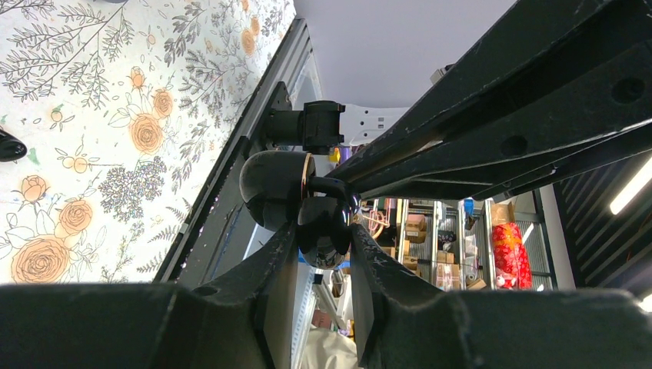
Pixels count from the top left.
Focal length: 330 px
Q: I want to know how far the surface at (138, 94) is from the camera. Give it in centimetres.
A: 32.7
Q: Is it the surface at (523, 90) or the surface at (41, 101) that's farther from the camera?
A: surface at (41, 101)
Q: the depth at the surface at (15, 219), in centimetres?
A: 23.2
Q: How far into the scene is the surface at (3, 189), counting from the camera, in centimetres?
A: 22.4
